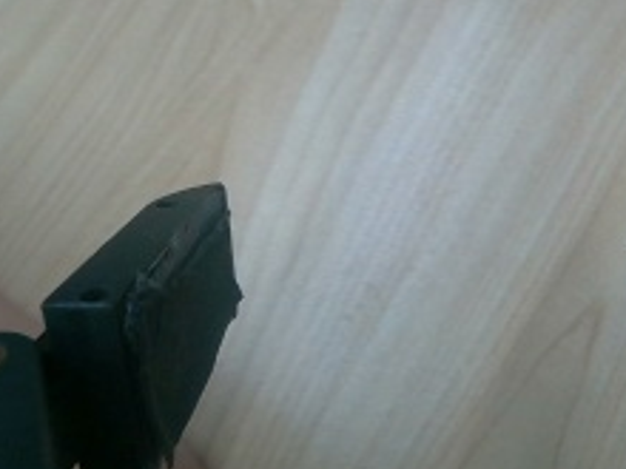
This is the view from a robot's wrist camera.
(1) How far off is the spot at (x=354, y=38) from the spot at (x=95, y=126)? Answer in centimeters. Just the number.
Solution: 10.0
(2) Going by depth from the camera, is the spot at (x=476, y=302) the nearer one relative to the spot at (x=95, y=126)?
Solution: yes
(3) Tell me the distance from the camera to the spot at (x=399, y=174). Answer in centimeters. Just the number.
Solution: 18.3
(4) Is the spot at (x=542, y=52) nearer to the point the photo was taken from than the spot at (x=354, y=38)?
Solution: yes
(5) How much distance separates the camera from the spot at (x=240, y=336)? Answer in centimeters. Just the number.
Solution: 18.3
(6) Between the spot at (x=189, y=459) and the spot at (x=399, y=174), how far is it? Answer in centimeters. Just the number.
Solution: 9.8
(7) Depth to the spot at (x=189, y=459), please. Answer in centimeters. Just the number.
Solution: 16.9
